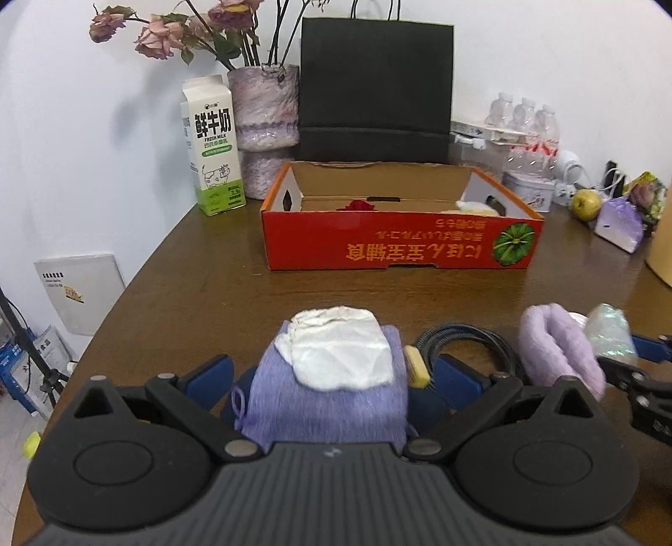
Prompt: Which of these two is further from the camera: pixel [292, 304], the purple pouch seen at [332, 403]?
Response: Pixel [292, 304]

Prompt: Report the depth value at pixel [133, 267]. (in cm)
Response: About 74.8 centimeters

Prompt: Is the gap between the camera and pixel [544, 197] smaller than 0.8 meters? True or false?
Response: True

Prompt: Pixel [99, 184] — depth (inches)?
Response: About 23.8 inches

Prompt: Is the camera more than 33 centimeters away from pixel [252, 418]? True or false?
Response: False

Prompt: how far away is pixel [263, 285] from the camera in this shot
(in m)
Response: About 0.329 meters

